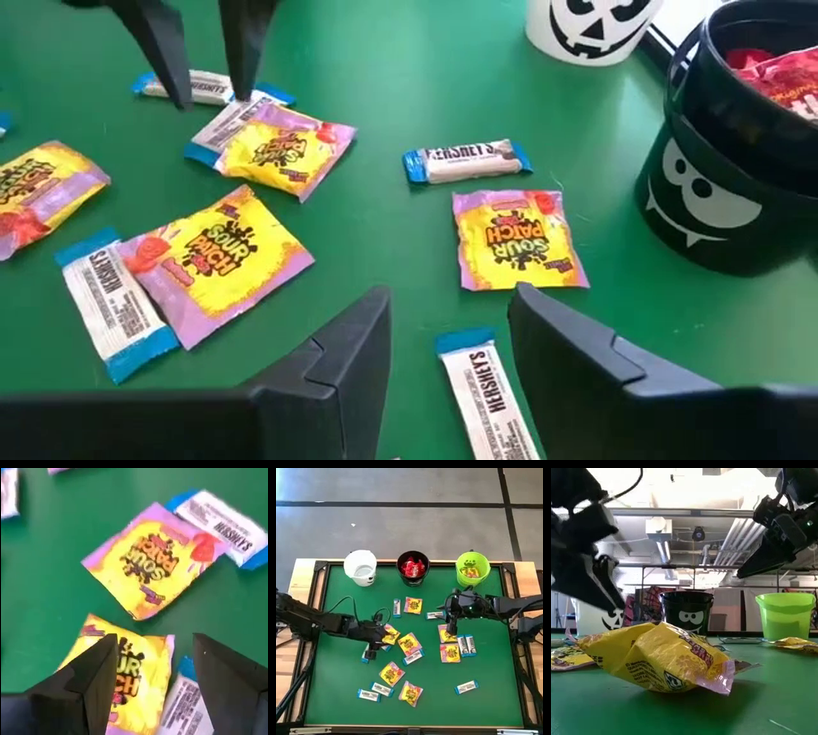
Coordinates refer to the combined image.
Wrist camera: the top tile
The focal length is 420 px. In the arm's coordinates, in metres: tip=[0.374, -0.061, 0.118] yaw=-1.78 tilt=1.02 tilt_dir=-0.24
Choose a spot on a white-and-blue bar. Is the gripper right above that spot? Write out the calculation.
White-and-blue bar: pixel (480, 396)
Where the gripper would land: (424, 418)
Gap right in the picture ≈ 0.027 m
Gap up in the picture ≈ 0.009 m
Picture right, in the arm's axes = (cos(yaw), sin(yaw)) = (cos(-1.78), sin(-1.78)) = (-0.208, -0.978)
Picture up, in the arm's axes = (-sin(yaw), cos(yaw)) = (0.978, -0.208)
Move = gap right × picture right + gap up × picture up = 0.027 × (-0.208, -0.978) + 0.009 × (0.978, -0.208) = (0.003, -0.028) m
Goal = tip + move = (0.374, -0.061) + (0.003, -0.028) = (0.377, -0.089) m
Distance to move = √(0.003² + (-0.028)²) = 0.028 m
Lined up (within 0.02 m)? 0.028 ≥ 0.02, so no
